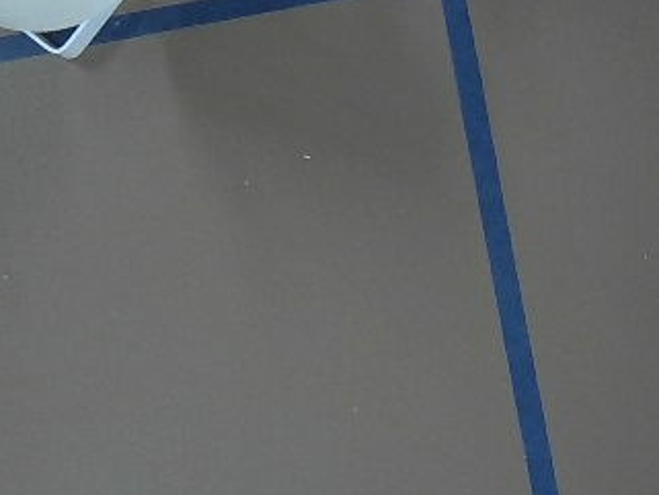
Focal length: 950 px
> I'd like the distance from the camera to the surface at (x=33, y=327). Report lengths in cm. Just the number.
38.7
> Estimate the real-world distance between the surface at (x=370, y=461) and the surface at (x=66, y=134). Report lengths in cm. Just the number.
17.5
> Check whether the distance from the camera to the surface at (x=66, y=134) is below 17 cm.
nope
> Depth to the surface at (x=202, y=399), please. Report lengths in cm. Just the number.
38.2
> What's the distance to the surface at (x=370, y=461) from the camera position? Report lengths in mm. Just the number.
377
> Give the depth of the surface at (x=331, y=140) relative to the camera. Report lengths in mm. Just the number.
372
